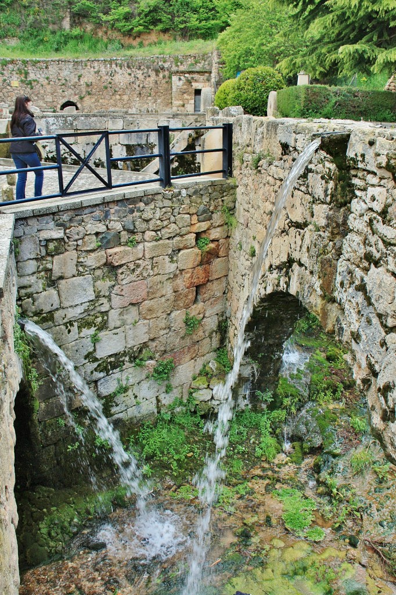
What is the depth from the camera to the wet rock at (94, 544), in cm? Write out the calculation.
Edge pixels: (84, 540), (106, 548)
True size across the view ≈ 24.0 cm
Size in the image = √((106 - 84)² + (548 - 540)²) = 23 px
Focal length ≈ 480 px
Depth = focal length · true size / size in the image = 480 · 24.0 / 23 = 500.9 cm
